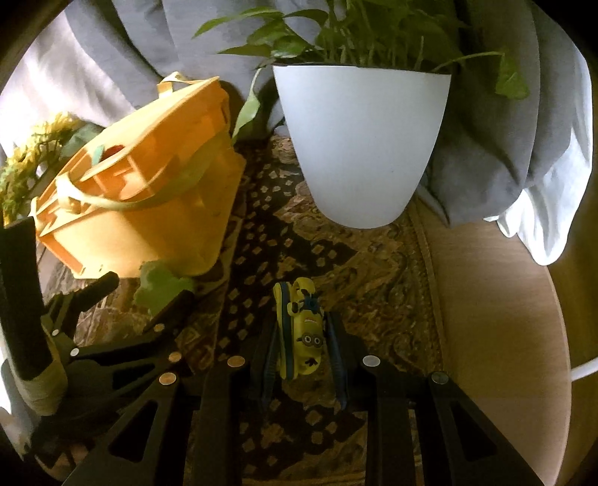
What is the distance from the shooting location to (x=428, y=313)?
165 millimetres

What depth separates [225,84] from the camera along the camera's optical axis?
8.44 inches

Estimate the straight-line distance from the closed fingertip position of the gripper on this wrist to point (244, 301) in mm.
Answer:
83

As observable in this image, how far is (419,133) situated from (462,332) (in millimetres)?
159

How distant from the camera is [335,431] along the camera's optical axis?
12.6cm

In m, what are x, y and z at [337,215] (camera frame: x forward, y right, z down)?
(0.220, 0.033, -0.040)

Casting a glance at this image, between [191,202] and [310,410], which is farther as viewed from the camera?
[191,202]

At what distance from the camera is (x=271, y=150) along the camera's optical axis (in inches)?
12.34

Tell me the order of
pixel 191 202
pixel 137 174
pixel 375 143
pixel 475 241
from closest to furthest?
pixel 137 174, pixel 375 143, pixel 191 202, pixel 475 241

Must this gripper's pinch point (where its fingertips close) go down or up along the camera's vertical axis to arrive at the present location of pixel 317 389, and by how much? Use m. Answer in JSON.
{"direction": "down", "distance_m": 0.059}

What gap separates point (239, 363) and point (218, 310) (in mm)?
126

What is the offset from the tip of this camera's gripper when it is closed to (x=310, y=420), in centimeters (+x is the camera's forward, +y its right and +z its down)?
(0.4, 0.4, 8.0)

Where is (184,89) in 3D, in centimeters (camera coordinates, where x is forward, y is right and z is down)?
(19.9, -14.7, -20.6)

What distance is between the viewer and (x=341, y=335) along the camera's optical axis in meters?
0.097

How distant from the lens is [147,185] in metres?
0.118

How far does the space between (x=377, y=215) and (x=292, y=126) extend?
111mm

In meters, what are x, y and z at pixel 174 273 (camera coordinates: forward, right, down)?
(0.188, -0.119, 0.015)

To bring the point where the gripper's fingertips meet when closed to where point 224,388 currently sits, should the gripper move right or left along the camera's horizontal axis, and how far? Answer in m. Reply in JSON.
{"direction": "left", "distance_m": 0.027}

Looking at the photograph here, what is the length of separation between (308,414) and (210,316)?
0.117m

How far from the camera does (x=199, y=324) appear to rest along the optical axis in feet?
0.608

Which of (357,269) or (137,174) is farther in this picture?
(357,269)

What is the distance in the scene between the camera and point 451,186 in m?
0.195

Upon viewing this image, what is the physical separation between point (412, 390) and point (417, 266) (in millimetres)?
146

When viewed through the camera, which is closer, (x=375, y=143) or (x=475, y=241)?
(x=375, y=143)

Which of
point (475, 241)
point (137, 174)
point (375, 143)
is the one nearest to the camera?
point (137, 174)

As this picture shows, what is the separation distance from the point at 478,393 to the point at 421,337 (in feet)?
0.252

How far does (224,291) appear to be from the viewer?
20.2 cm
